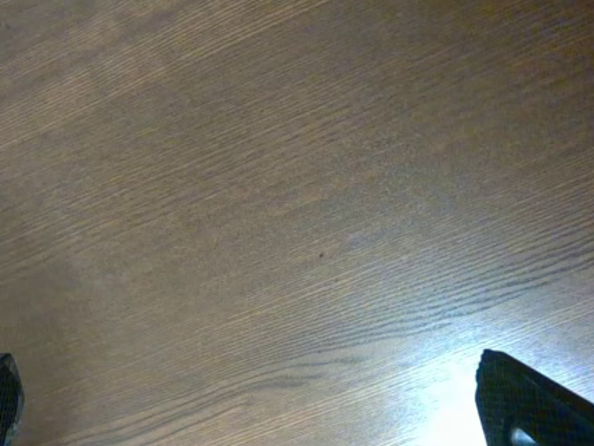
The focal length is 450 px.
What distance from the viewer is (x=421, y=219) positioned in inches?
14.64

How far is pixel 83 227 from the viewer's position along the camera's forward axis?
13.79 inches

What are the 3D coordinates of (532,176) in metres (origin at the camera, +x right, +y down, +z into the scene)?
(0.183, -0.037, 0.378)

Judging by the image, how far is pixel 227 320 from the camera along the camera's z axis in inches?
14.26

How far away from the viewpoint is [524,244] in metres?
0.379

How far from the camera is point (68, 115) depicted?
1.136ft

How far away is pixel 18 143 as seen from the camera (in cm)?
34.4

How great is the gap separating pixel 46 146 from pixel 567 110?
0.418m

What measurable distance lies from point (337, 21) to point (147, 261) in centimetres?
24.6

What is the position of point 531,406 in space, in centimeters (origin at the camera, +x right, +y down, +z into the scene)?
(4.0, 3.2, 8.4)

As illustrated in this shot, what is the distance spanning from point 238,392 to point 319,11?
0.314 meters

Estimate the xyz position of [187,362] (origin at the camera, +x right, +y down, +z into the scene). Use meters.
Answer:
(-0.090, 0.114, 0.360)

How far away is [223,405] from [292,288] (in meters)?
0.111

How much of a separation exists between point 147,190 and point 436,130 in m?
0.236

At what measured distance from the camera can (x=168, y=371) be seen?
359 mm

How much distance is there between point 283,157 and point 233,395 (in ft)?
0.648

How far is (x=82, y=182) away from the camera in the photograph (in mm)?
349

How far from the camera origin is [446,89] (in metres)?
0.370
